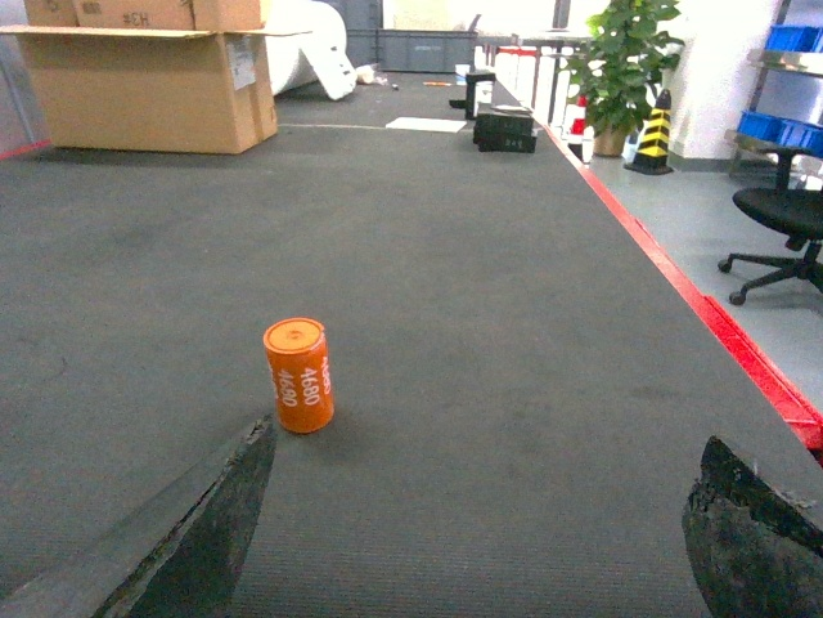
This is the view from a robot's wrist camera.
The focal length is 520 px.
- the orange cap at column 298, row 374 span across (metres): 0.041
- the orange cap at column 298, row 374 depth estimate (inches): 14.9
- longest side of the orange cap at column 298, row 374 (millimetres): 92
